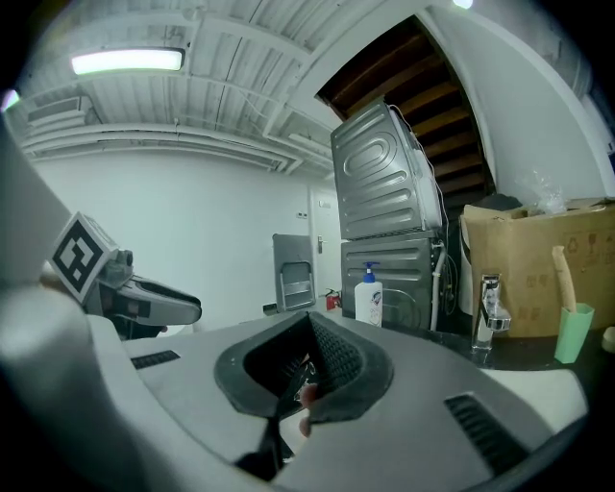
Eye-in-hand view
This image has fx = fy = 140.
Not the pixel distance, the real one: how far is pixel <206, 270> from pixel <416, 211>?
about 209 cm
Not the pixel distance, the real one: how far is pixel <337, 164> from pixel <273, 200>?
about 156 cm
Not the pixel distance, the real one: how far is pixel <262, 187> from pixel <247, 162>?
about 49 cm
